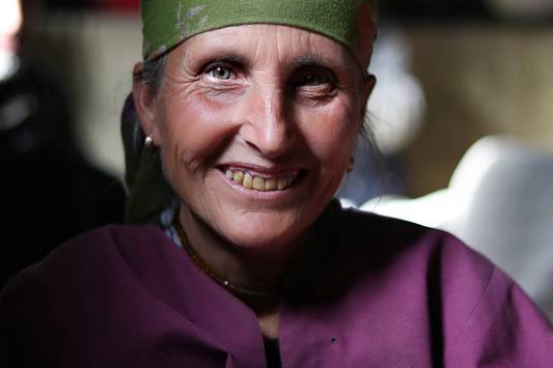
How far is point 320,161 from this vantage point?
1258mm

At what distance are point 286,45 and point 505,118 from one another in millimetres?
4862

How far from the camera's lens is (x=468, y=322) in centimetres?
130

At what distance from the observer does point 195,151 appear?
4.13 ft

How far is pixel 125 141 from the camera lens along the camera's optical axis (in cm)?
147

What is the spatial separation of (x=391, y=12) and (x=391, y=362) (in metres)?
5.11

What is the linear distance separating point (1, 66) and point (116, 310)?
2.41 metres

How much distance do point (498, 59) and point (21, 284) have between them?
16.1 feet

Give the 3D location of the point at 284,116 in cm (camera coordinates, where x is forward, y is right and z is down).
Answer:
(121, 1, -8)

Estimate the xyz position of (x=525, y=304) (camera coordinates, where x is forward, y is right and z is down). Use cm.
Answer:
(134, 31, 15)

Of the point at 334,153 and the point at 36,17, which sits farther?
the point at 36,17

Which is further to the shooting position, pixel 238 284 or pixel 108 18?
pixel 108 18

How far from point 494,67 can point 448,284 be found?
4.67 meters

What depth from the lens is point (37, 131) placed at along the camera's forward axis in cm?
348

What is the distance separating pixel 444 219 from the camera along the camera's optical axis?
380cm

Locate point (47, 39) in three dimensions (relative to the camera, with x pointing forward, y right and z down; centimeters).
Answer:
(507, -106, -67)

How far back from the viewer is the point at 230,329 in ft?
4.16

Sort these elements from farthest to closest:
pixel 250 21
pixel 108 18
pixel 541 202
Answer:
pixel 108 18
pixel 541 202
pixel 250 21

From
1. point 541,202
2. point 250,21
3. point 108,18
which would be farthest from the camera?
point 108,18

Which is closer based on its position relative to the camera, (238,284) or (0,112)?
(238,284)

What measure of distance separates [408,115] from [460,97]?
2.40 ft

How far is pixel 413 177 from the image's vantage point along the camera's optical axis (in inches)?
231

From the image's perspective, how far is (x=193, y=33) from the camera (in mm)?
1227
